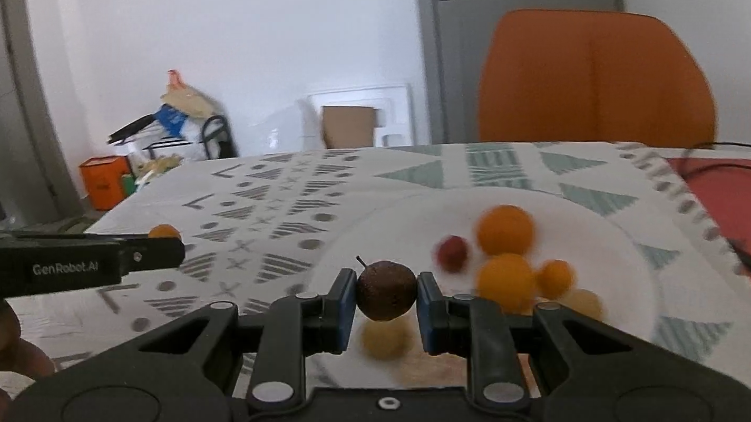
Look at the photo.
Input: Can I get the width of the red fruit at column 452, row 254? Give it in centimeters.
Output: about 2.2 centimeters
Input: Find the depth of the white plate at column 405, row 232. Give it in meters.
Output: about 0.286 meters
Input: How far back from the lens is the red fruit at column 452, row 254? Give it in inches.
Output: about 10.4 inches
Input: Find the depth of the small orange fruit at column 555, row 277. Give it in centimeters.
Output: about 22.3 centimeters
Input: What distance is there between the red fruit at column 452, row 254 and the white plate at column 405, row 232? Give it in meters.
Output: about 0.040 meters
